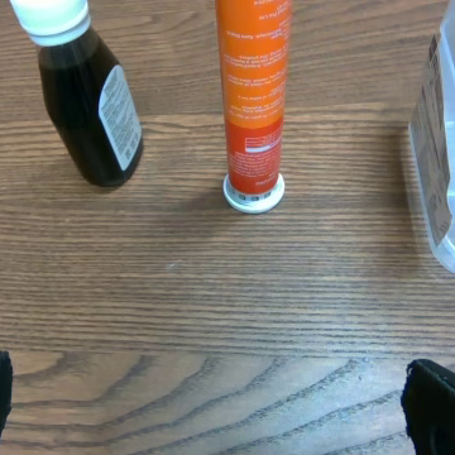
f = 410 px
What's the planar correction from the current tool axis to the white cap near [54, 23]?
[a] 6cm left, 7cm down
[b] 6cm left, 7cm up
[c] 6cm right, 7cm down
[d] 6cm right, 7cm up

b

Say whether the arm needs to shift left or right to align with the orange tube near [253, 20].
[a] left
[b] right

b

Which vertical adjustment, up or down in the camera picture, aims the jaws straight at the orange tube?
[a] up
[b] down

a

